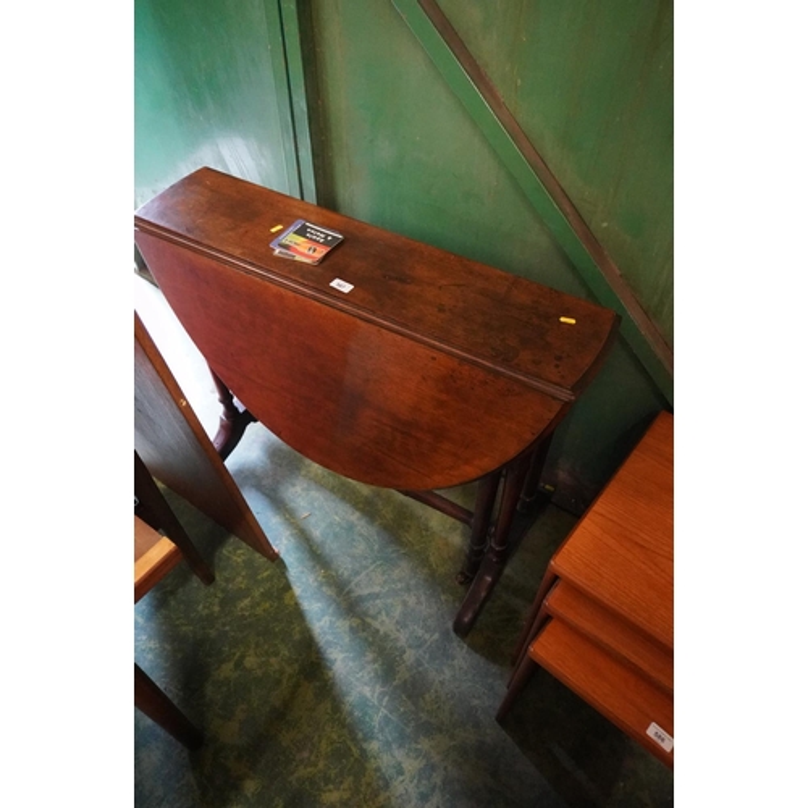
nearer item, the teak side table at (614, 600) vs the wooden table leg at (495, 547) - The teak side table.
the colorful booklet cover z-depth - 119 cm.
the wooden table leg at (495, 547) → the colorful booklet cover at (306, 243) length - 75 cm.
